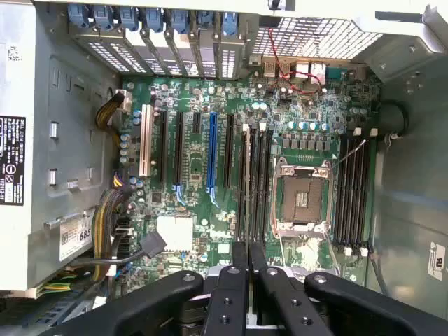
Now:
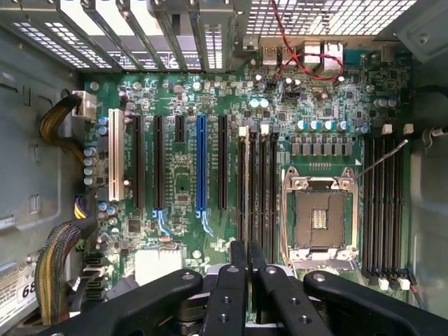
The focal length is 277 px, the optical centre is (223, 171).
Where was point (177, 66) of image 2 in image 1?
[196, 73]
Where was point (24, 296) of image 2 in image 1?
[80, 239]
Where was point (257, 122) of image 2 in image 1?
[257, 120]
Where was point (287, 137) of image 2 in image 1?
[280, 134]
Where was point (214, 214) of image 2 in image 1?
[220, 191]
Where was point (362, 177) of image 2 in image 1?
[337, 168]
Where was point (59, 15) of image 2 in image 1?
[123, 40]
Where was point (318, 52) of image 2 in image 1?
[306, 69]
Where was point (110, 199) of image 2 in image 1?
[140, 174]
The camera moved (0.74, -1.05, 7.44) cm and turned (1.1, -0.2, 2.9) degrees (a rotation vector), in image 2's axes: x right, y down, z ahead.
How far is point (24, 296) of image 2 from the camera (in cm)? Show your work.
In image 1: (80, 239)
Lens distortion: small
Without the rotation = (80, 239) rotated by (-1.1, 0.2, -2.9) degrees = (84, 252)
Disparity in x = 84 - 24 = 60 px
Pixels from centre = 84 - 223 = -139 px
Depth = (focal length * move right - pixels from centre * move ahead) / disparity = (277 * 0.74 - (-139) * 7.44) / 60 = (204.98 - (-1034.16)) / 60 = 1239.14 / 60 = 20.7 cm
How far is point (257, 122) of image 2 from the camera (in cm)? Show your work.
In image 1: (257, 120)
Lens distortion: small
Without the rotation = (257, 120) rotated by (-1.1, 0.2, -2.9) degrees = (255, 124)
Disparity in x = 255 - 257 = -2 px, too small to triangulate
Estimated depth ≈ 26.8 cm
